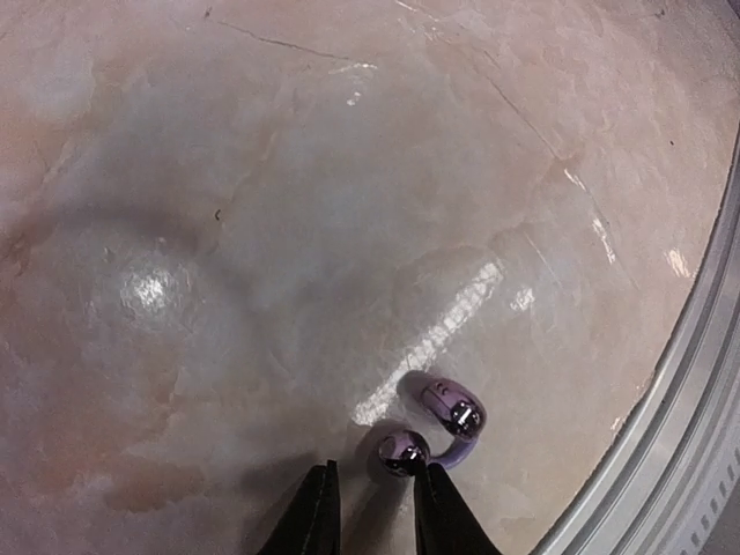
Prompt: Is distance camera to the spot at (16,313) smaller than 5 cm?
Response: No.

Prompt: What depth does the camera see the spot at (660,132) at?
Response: 15.1 cm.

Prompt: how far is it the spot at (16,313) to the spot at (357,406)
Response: 9.5 cm.

